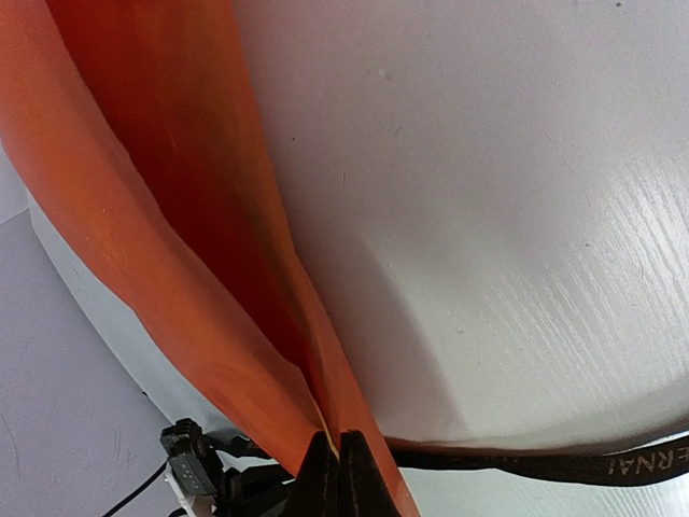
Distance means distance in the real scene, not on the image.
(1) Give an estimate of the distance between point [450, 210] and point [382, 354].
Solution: Roughly 86 mm in a straight line.
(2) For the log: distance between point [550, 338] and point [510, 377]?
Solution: About 28 mm apart.
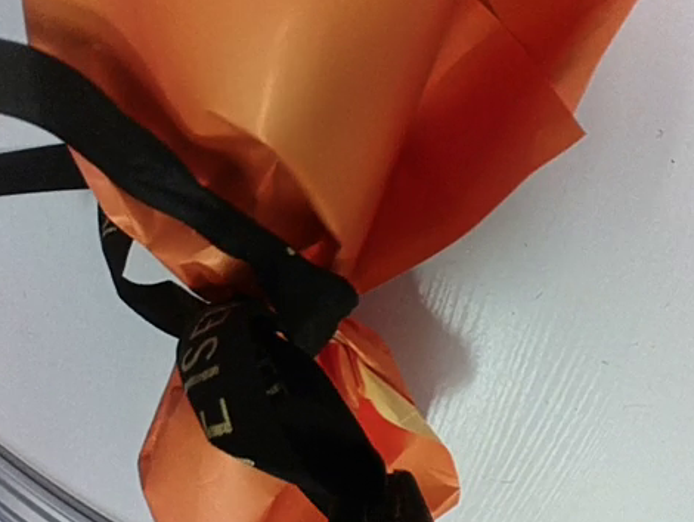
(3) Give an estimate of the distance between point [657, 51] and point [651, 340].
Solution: Roughly 124 mm in a straight line.
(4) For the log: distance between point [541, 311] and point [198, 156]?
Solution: About 151 mm apart.
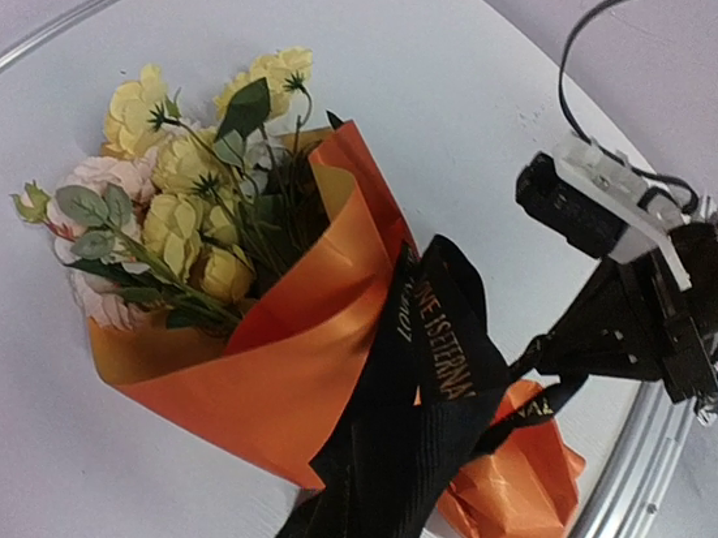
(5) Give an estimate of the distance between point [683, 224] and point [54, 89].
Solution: Roughly 485 mm in a straight line.
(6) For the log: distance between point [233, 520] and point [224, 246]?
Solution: About 193 mm apart.
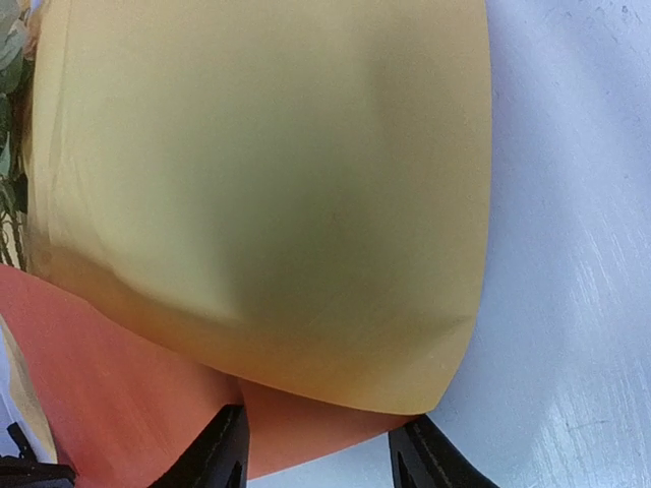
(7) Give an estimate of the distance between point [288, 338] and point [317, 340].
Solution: Roughly 9 mm in a straight line.
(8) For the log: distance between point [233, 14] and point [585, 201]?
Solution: About 114 mm apart.
